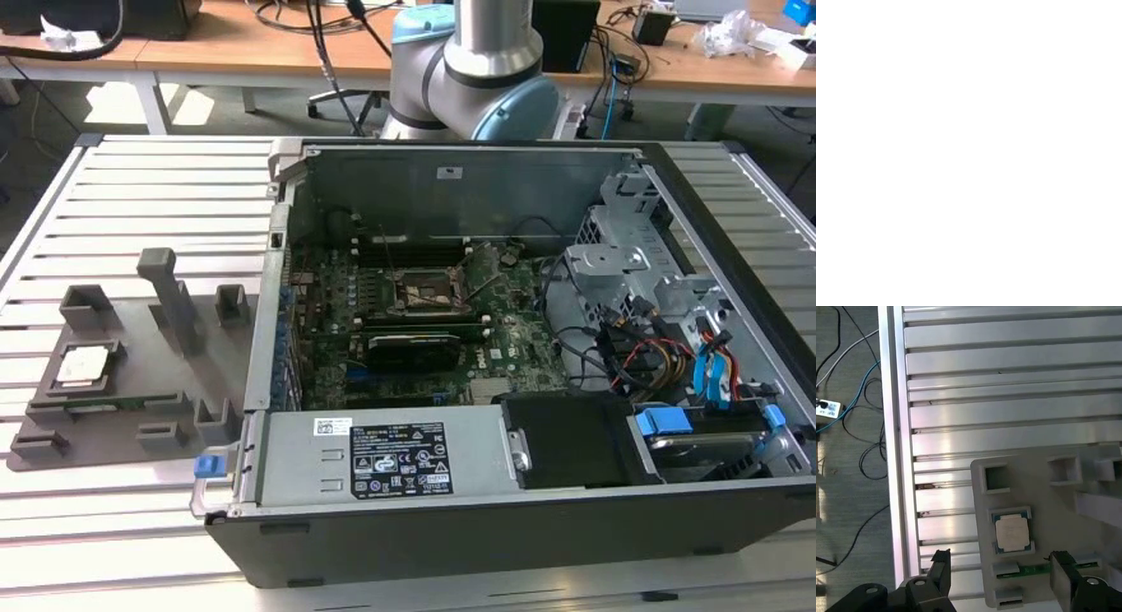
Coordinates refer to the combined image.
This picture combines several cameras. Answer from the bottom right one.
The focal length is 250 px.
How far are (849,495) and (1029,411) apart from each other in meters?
1.082

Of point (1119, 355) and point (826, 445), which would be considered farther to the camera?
point (826, 445)

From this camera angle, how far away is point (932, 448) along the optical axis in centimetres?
36.5

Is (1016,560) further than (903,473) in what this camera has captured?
No

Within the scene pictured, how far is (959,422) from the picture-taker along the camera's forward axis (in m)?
0.365

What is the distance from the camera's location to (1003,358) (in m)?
0.368

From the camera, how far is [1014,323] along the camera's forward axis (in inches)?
14.56

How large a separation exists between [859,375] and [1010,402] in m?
1.080

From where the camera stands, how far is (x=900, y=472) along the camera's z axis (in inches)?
14.54

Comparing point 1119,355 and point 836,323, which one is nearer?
point 1119,355

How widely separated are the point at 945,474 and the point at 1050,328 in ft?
0.870

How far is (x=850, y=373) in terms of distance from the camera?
122.6 cm

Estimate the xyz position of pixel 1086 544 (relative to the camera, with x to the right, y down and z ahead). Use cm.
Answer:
(16.7, 12.2, 34.3)

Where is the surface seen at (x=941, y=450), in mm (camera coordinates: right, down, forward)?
(-39, -12, 365)

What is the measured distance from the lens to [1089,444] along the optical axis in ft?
1.178

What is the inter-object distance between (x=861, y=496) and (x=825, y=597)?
48.8cm

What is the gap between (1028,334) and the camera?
0.368m
